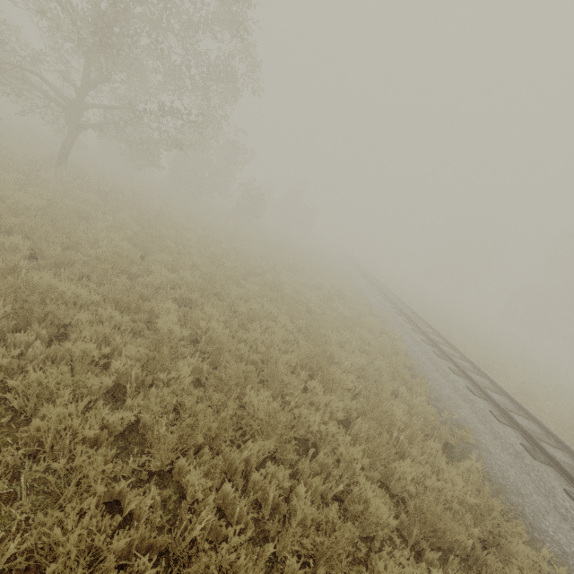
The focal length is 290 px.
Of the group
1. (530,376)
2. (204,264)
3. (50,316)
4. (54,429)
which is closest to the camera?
(54,429)

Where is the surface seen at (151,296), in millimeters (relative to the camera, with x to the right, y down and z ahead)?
(-3131, 217, 6613)

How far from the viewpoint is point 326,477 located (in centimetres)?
438

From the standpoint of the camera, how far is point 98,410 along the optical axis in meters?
3.49

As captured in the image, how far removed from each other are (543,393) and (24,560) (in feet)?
67.3

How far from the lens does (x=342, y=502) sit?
4.18 metres

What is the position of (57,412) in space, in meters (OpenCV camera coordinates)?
(-2.33, 1.27, 2.91)

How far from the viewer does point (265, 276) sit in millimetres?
11742

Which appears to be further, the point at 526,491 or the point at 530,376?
the point at 530,376

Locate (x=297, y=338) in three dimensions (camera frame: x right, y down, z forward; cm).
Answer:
(29, 145, 805)

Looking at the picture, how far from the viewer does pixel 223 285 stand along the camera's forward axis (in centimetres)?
906

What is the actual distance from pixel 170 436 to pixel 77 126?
16128mm

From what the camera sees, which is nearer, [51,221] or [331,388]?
[331,388]

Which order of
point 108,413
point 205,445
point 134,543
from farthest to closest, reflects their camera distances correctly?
point 205,445, point 108,413, point 134,543

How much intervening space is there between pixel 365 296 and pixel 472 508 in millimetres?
12696

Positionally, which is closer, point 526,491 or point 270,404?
point 270,404

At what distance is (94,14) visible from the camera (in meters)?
12.1

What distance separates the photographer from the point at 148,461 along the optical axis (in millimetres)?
3520

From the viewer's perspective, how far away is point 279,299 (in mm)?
10094

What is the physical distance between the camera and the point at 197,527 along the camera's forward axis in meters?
2.74

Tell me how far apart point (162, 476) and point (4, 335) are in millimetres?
3156
